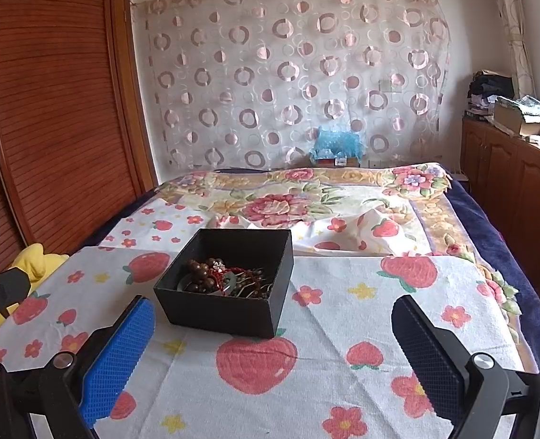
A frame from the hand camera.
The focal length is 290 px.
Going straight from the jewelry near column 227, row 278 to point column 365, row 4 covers 7 ft.
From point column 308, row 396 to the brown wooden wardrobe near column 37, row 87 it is 4 ft.
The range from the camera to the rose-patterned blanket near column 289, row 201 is 4 ft.
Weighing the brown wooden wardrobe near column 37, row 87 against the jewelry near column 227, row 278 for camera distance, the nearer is the jewelry.
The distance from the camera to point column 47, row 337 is 1 ft.
